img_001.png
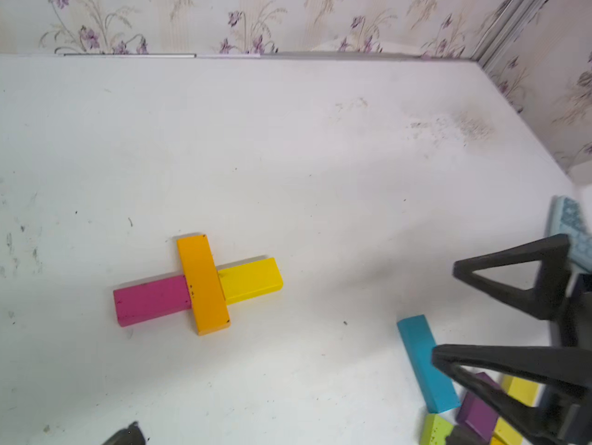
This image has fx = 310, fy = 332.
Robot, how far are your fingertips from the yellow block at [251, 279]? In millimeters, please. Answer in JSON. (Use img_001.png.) {"estimate_mm": 220}
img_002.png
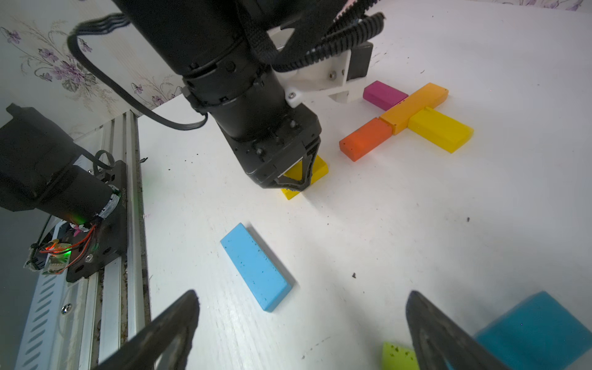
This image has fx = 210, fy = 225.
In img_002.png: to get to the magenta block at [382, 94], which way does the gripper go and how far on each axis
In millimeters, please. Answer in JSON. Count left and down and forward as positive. {"left_mm": -120, "down_mm": -61, "forward_mm": 258}
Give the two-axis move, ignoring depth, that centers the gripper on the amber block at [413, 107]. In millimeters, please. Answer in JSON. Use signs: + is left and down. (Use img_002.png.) {"left_mm": -147, "down_mm": -50}
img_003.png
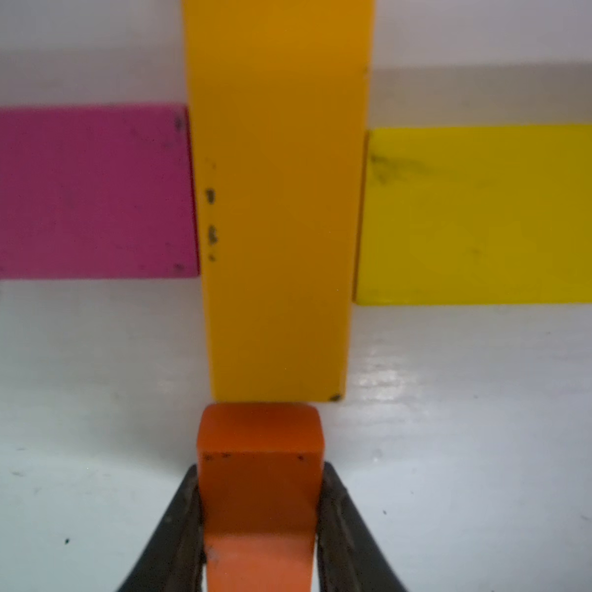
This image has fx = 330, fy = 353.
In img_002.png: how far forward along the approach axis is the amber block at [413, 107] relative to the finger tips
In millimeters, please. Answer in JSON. {"estimate_mm": 218}
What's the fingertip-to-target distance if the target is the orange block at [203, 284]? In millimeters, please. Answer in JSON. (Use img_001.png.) {"estimate_mm": 217}
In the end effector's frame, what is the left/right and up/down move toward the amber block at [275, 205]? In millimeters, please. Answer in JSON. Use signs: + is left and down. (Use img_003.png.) {"left_mm": -2, "down_mm": -74}
